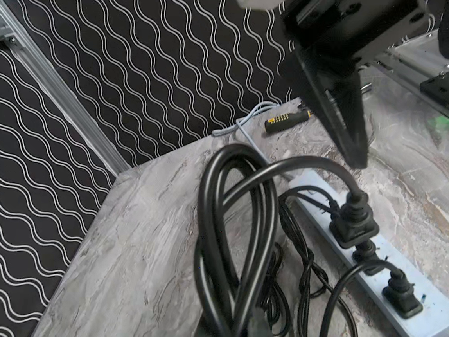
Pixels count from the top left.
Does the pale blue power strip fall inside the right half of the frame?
yes
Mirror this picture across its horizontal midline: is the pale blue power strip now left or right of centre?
right
